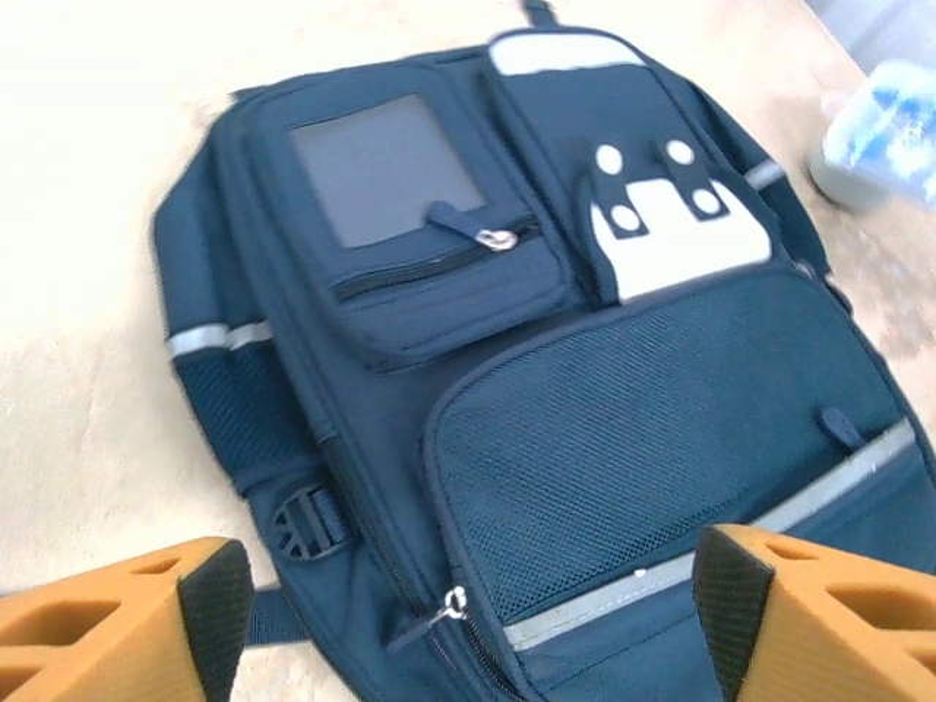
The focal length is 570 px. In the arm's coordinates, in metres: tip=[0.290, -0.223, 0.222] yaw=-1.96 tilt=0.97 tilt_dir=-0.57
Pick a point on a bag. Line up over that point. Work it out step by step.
Bag: pixel (512, 329)
Going straight down, the gripper lands at: (367, 611)
Gap right in the picture ≈ 0.051 m
Gap up in the picture ≈ 0.115 m
Picture right, in the arm's axes = (cos(yaw), sin(yaw)) = (cos(-1.96), sin(-1.96)) = (-0.379, -0.925)
Picture up, in the arm's axes = (-sin(yaw), cos(yaw)) = (0.925, -0.379)
Move = gap right · picture right + gap up · picture up = 0.051 · (-0.379, -0.925) + 0.115 · (0.925, -0.379) = (0.087, -0.091) m
Goal = tip + move = (0.290, -0.223) + (0.087, -0.091) = (0.377, -0.314) m
Length of the move = √(0.087² + (-0.091)²) = 0.126 m
Already lined up (within 0.02 m)? 0.126 ≥ 0.02, so no
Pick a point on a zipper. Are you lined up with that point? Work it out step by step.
Zipper: pixel (521, 230)
Going straight down, the gripper lands at: (367, 611)
Gap right in the picture ≈ 0.057 m
Gap up in the picture ≈ 0.170 m
Picture right, in the arm's axes = (cos(yaw), sin(yaw)) = (cos(-1.96), sin(-1.96)) = (-0.379, -0.925)
Picture up, in the arm's axes = (-sin(yaw), cos(yaw)) = (0.925, -0.379)
Move = gap right · picture right + gap up · picture up = 0.057 · (-0.379, -0.925) + 0.170 · (0.925, -0.379) = (0.136, -0.117) m
Goal = tip + move = (0.290, -0.223) + (0.136, -0.117) = (0.426, -0.340) m
Length of the move = √(0.136² + (-0.117)²) = 0.179 m
Lined up (within 0.02 m)? 0.179 ≥ 0.02, so no
